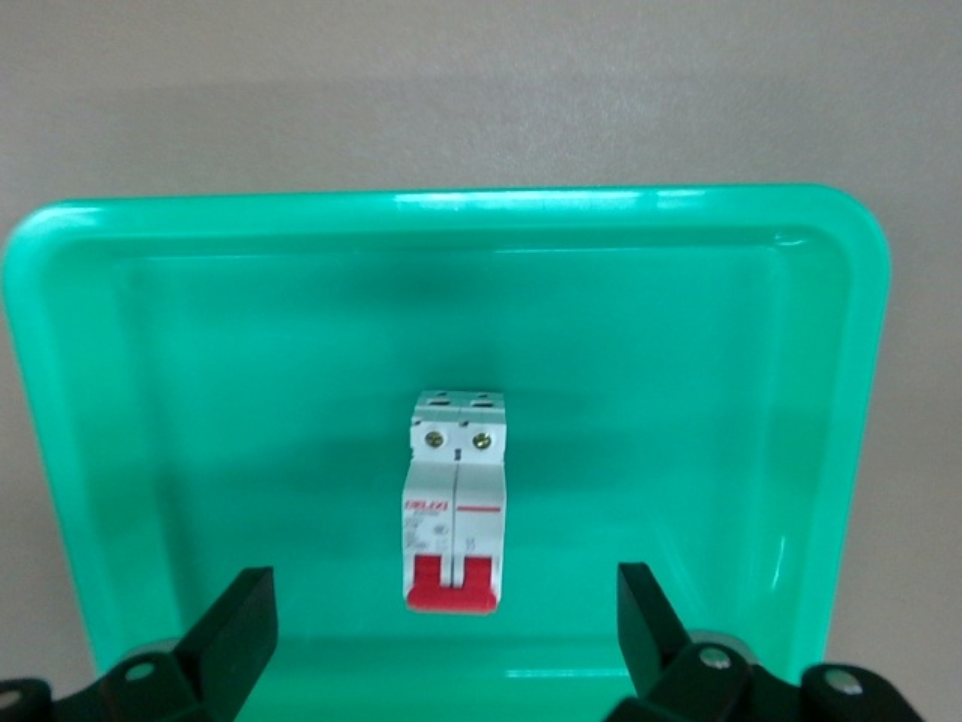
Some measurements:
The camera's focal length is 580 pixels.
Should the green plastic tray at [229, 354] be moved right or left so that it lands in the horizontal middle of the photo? right
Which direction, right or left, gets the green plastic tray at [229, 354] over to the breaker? right
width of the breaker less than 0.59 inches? no
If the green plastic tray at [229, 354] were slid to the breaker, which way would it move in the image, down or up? down
